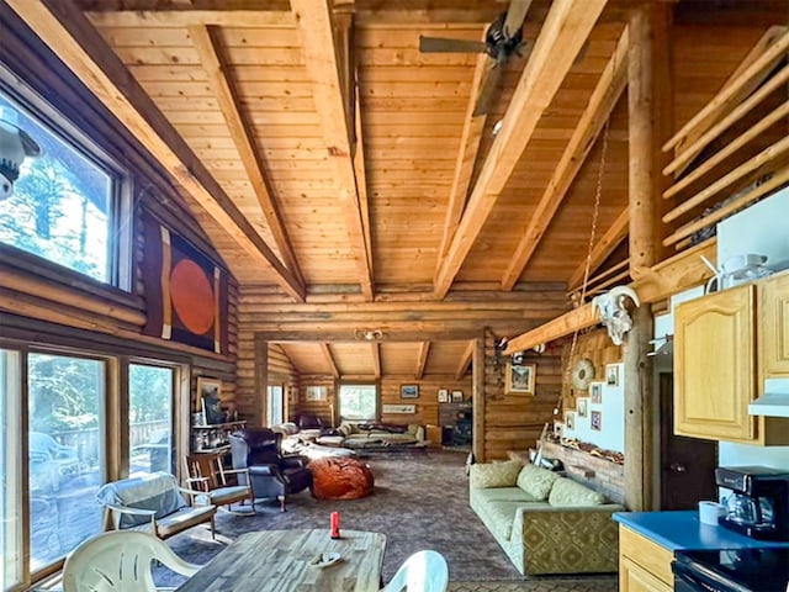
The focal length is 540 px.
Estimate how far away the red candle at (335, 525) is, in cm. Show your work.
Endpoints: (334, 511), (335, 539)
Real span ≈ 15.9 cm
Span in pixels = √((335 - 334)² + (539 - 511)²) = 28 px
Depth = focal length · real span / span in pixels = 540 · 15.9 / 28 = 306.6 cm
